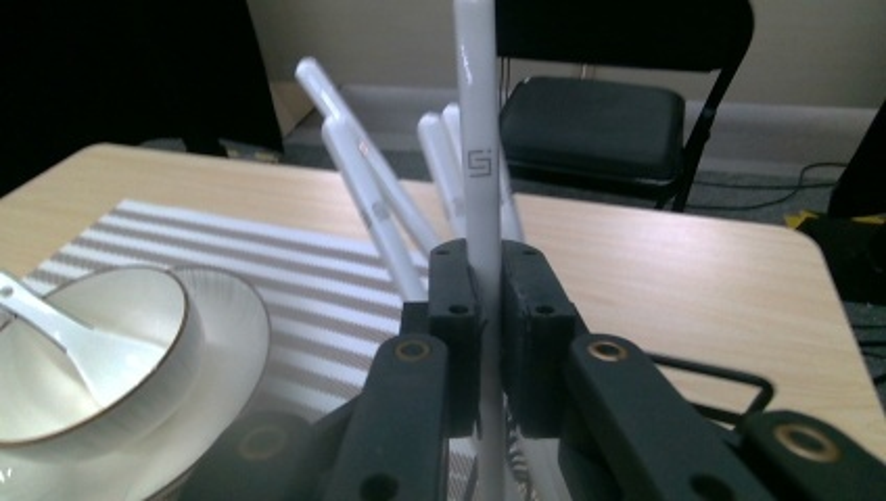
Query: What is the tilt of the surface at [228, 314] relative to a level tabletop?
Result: about 38°
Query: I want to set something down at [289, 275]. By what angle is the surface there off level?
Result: about 0°
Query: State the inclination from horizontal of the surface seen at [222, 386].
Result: about 7°
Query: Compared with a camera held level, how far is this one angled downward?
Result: about 43°
